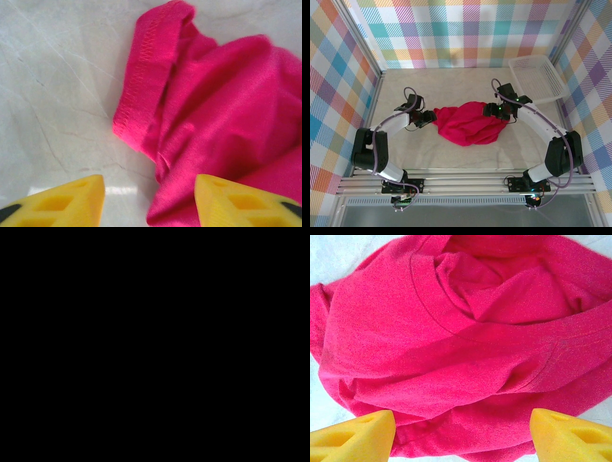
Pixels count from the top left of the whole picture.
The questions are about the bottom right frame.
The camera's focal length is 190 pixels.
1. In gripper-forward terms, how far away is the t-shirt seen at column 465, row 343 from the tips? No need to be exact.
8 cm
